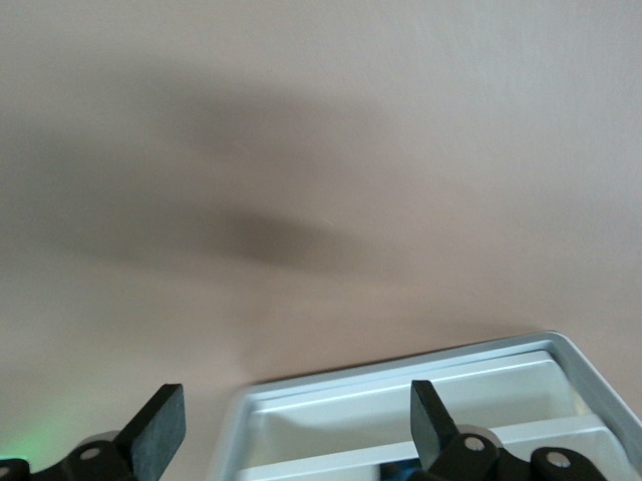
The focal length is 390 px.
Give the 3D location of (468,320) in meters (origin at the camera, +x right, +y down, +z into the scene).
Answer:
(0.118, 0.061, 0.316)

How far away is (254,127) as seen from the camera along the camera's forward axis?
0.255 meters

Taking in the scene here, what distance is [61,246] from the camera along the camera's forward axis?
0.302 m

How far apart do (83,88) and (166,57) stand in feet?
0.198

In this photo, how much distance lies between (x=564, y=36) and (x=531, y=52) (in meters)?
0.019

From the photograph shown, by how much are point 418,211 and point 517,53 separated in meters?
0.112

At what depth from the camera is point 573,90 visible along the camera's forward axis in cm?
23.6

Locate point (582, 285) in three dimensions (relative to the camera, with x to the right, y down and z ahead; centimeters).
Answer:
(19.8, 3.1, 29.6)

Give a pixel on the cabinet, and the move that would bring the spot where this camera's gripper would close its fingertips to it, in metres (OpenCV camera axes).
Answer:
(562, 346), offset (0.193, 0.015, 0.131)

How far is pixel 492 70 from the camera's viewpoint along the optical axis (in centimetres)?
23.4

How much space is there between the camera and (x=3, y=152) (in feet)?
0.888

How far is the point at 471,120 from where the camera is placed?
247 millimetres

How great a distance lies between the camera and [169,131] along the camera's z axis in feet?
0.849

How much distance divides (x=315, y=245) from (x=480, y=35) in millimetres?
171

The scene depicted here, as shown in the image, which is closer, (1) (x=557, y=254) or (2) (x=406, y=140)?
(2) (x=406, y=140)

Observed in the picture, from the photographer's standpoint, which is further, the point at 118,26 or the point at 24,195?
the point at 24,195

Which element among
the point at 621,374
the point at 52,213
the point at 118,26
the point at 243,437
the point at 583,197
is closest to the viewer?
the point at 118,26

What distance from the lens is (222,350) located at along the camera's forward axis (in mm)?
342
